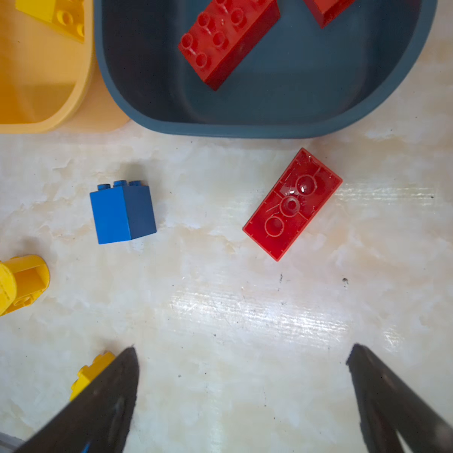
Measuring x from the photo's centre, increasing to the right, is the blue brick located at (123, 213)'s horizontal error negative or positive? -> negative
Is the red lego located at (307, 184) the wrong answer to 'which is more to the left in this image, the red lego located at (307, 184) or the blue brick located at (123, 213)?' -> yes
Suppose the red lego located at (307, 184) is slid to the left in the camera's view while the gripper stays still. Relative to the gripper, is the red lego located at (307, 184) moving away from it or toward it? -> toward it
